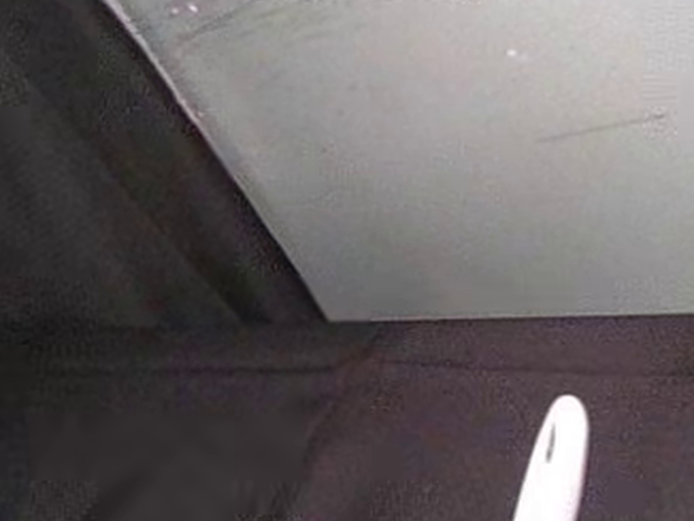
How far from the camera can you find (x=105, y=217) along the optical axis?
3.305 ft

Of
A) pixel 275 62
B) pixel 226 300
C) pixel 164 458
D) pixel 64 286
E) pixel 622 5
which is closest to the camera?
pixel 164 458

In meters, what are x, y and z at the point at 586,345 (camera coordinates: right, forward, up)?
(0.127, 0.442, -0.045)

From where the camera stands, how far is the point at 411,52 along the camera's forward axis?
793mm

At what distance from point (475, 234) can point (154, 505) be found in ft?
1.64

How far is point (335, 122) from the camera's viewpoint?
2.962 feet

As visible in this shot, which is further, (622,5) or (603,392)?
(622,5)

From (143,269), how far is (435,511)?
708mm

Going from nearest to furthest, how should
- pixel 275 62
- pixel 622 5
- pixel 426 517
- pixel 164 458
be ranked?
pixel 426 517 < pixel 164 458 < pixel 622 5 < pixel 275 62

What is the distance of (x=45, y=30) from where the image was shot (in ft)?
2.99

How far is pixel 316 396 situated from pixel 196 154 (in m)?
0.53

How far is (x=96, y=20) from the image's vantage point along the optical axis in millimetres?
917

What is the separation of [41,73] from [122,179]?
0.15 meters

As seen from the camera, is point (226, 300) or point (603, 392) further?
point (226, 300)

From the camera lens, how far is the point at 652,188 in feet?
2.52

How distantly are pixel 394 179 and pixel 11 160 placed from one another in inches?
16.87

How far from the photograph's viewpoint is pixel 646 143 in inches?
29.09

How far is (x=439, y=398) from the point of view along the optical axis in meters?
0.47

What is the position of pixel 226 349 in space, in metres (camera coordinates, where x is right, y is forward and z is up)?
(-0.091, 0.643, -0.068)

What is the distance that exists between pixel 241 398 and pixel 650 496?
0.30 m

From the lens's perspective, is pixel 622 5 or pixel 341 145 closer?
pixel 622 5

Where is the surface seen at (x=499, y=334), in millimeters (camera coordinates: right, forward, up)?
(89, 487, -43)

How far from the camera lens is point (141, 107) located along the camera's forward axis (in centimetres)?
95.6
